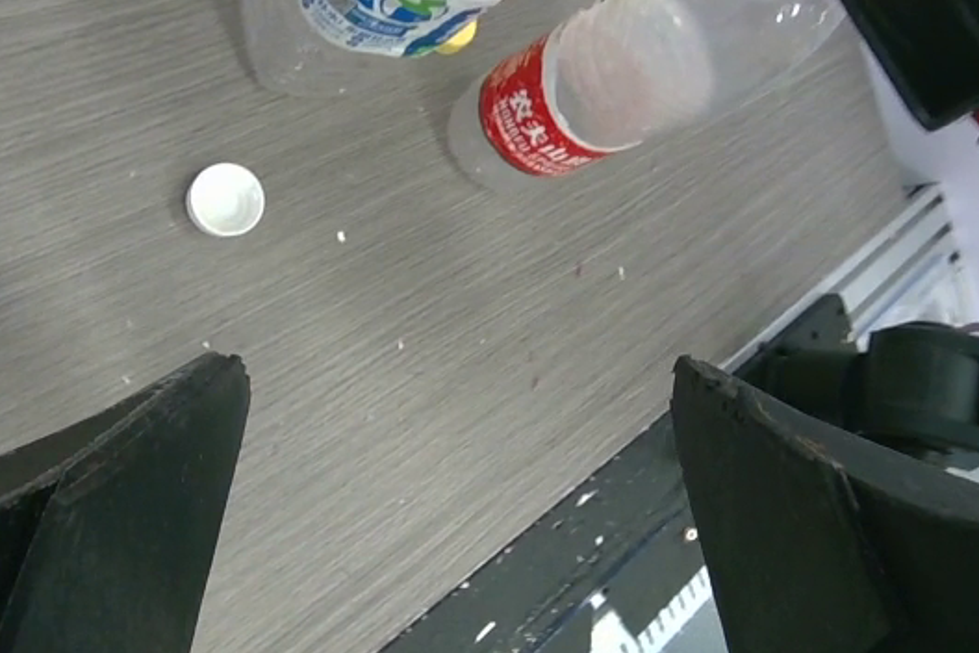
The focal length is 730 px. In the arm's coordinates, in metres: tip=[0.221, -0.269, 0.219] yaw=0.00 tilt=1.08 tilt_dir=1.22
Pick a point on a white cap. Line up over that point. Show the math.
White cap: pixel (225, 199)
Going straight down, the gripper lands at: (209, 360)
Gap right in the image ~ 0.001 m
Gap up in the image ~ 0.068 m
Image right, in the arm's axes = (cos(yaw), sin(yaw)) = (cos(0.00), sin(0.00)) = (1.000, 0.000)
Image up, in the arm's axes = (-sin(yaw), cos(yaw)) = (0.000, 1.000)
Move = gap right * image right + gap up * image up = 0.001 * (1.000, 0.000) + 0.068 * (0.000, 1.000) = (0.001, 0.068) m
Target = tip + move = (0.221, -0.269) + (0.001, 0.068) = (0.222, -0.201) m
Distance to move = sqrt(0.001**2 + 0.068**2) = 0.068 m
Already lined up (within 0.02 m)? 0.068 >= 0.02, so no
